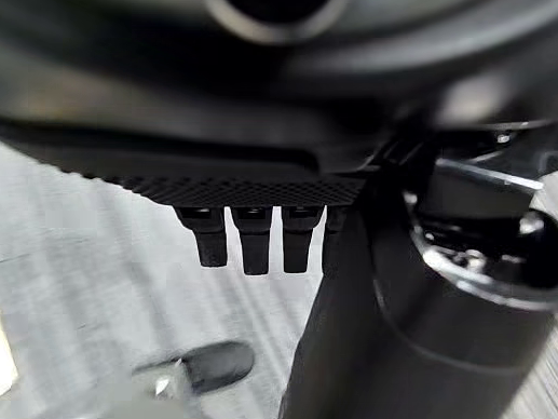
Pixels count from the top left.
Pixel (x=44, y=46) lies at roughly 0.050 m from the camera.
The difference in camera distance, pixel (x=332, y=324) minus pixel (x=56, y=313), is -0.469 m.
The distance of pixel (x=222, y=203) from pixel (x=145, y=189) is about 0.021 m.
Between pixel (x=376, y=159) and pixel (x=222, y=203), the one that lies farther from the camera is pixel (x=222, y=203).
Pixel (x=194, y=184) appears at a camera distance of 0.080 m.
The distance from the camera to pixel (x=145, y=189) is 0.086 m.
